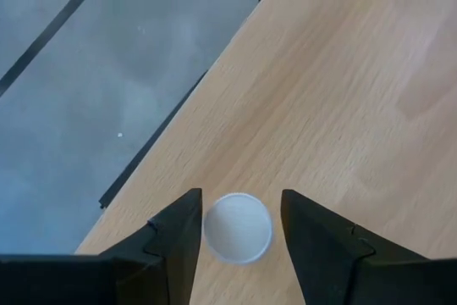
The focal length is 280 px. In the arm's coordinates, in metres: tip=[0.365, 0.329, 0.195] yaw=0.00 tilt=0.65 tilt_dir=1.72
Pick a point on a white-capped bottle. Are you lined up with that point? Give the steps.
White-capped bottle: pixel (238, 228)
Spot straight below the gripper: (247, 202)
Error right in the image: about -0.003 m
Error up in the image: about -0.010 m
Image right, in the arm's axes = (cos(yaw), sin(yaw)) = (cos(0.00), sin(0.00)) = (1.000, 0.000)
Image up, in the arm's axes = (-sin(yaw), cos(yaw)) = (0.000, 1.000)
Move = error right * image right + error up * image up = -0.003 * (1.000, 0.000) + (-0.010) * (0.000, 1.000) = (-0.003, -0.010) m
Target = tip + move = (0.365, 0.329) + (-0.003, -0.010) = (0.362, 0.319) m
Length of the move = sqrt((-0.003)^2 + (-0.010)^2) = 0.010 m
Lined up (within 0.02 m)? 0.010 < 0.02, so yes
